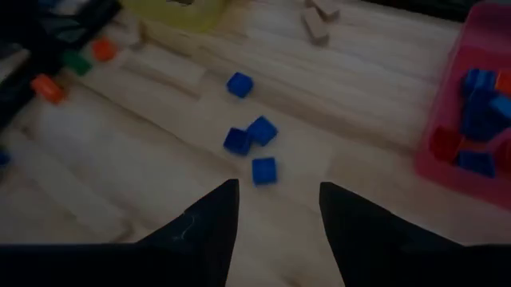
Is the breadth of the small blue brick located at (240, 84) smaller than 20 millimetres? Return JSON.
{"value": false}
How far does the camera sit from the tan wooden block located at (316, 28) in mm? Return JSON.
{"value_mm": 461}
